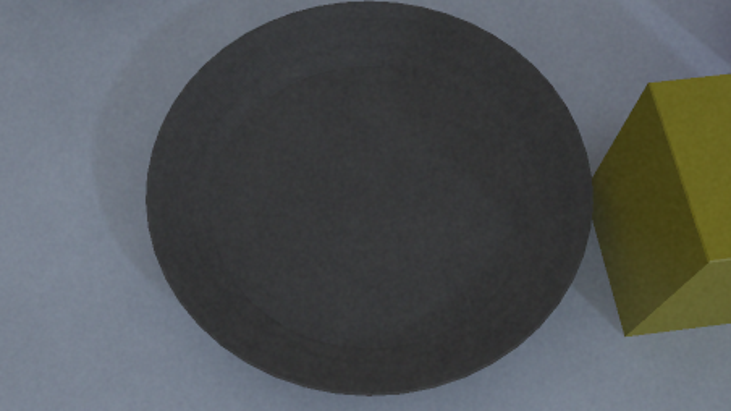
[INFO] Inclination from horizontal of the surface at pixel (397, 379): 38 degrees
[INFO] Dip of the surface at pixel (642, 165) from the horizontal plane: 90 degrees
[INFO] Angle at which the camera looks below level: 63 degrees
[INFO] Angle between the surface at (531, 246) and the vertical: 54 degrees
